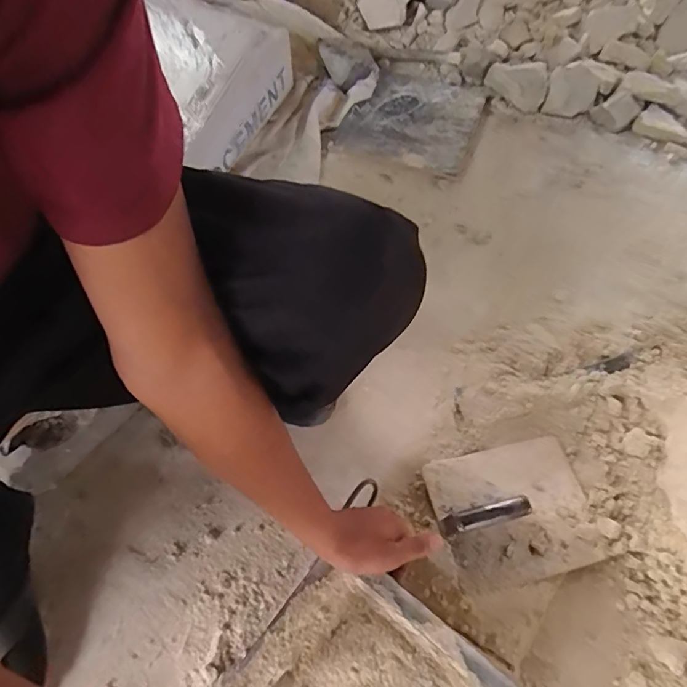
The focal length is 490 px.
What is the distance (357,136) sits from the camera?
894 millimetres

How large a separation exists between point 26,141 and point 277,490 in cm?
28.5

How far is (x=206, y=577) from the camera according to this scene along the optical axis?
0.601 m

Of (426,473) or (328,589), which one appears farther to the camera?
(426,473)

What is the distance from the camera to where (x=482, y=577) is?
59.3cm

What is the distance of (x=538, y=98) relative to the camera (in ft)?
3.068

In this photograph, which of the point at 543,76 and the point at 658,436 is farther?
the point at 543,76

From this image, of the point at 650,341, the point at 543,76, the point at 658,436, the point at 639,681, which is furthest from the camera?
the point at 543,76

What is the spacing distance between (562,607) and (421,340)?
384 millimetres

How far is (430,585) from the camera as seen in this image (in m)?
0.591

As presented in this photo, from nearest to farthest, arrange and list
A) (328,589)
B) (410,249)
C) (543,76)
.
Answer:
(410,249)
(328,589)
(543,76)

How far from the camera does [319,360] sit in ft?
1.056

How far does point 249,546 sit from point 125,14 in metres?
0.576

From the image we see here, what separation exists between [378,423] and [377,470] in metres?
0.064

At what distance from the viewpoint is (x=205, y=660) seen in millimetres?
556

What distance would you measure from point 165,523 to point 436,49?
99.2 centimetres

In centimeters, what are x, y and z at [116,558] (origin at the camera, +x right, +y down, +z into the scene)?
(-28.6, 27.0, 61.1)

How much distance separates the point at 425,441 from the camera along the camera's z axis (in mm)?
672

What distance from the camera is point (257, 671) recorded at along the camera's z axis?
0.456 m

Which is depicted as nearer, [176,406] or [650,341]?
[176,406]

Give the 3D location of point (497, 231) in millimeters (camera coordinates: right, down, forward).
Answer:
(261, -190, 824)

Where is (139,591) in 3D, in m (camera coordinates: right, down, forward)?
(-0.251, 0.305, 0.597)

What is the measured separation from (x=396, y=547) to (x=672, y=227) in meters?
0.758
